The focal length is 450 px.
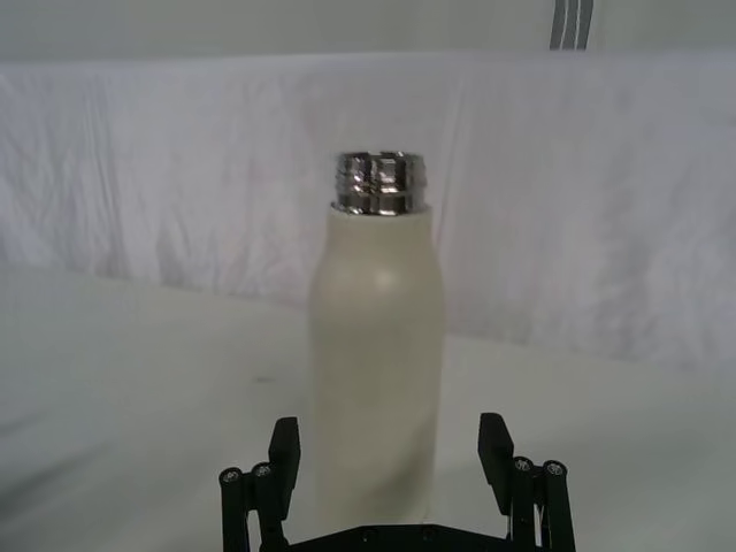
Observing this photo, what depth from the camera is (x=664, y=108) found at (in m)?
0.451

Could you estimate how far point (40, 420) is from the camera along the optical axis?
38.4cm

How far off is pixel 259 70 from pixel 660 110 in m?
0.461

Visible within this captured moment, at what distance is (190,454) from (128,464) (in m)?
0.044

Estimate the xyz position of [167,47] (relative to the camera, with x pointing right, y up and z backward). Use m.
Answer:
(-0.370, 0.427, -0.813)

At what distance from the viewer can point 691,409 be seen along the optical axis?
0.412 meters

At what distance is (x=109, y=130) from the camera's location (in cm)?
67.2

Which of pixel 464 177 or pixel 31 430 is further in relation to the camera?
pixel 464 177

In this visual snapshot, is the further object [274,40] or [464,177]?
[274,40]

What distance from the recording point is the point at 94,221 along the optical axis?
0.739 meters

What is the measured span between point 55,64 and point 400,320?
76.7 centimetres

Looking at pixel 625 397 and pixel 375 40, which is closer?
pixel 625 397

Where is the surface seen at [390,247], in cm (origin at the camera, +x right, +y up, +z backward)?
(0.7, 1.3, -17.2)

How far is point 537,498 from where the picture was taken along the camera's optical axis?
14.2 centimetres

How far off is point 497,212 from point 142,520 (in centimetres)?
45.2

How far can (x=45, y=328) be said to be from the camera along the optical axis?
0.551 m

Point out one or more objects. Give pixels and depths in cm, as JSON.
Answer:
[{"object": "thermos", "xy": [378, 357], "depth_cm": 17.7}]

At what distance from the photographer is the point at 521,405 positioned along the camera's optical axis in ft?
1.365
